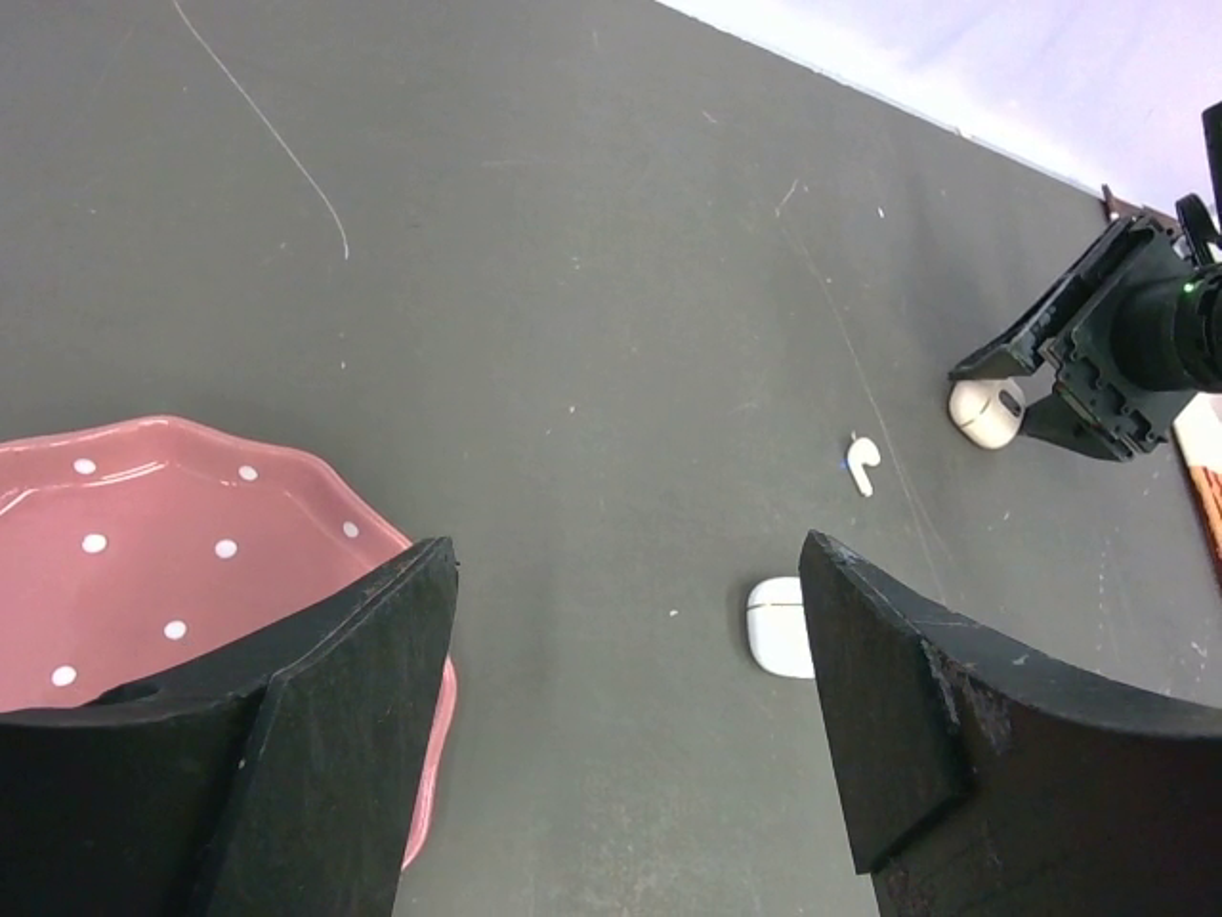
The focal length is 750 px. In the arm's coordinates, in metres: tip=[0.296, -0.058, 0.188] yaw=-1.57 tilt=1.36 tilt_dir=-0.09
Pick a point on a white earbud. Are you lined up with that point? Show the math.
White earbud: at (863, 457)
Where the gripper would land if lowered vertically: (457, 692)
Offset right in the picture ≈ 0.208 m
Offset up in the picture ≈ 0.138 m
Picture right, in the arm's axes = (cos(yaw), sin(yaw)) = (cos(-1.57), sin(-1.57)) = (0.001, -1.000)
Picture up, in the arm's axes = (-sin(yaw), cos(yaw)) = (1.000, 0.001)
Move = offset right · picture right + offset up · picture up = 0.208 · (0.001, -1.000) + 0.138 · (1.000, 0.001) = (0.138, -0.208) m
Target = tip + move = (0.296, -0.058) + (0.138, -0.208) = (0.434, -0.266) m
Length of the move = √(0.138² + (-0.208)²) = 0.250 m
Lined up (within 0.02 m)? 0.250 ≥ 0.02, so no
